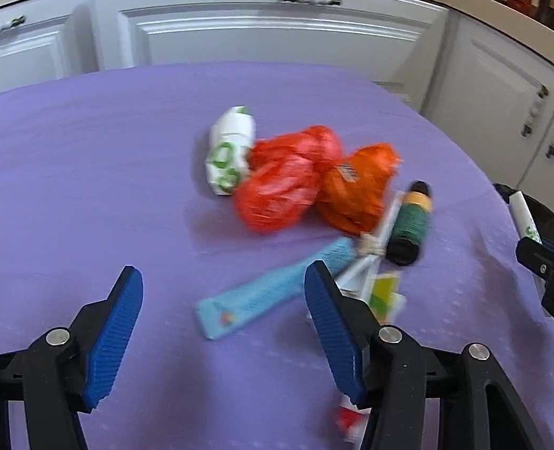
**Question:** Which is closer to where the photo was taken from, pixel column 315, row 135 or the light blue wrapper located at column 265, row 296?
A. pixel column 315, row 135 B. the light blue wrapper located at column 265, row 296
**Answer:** B. the light blue wrapper located at column 265, row 296

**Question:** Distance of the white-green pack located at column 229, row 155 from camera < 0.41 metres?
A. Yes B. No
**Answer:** A. Yes

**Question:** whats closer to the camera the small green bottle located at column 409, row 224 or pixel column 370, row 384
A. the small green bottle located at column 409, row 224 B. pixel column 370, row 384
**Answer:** B. pixel column 370, row 384

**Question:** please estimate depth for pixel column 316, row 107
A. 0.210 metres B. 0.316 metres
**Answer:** B. 0.316 metres

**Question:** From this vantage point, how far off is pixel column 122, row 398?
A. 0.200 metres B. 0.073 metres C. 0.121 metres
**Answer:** C. 0.121 metres

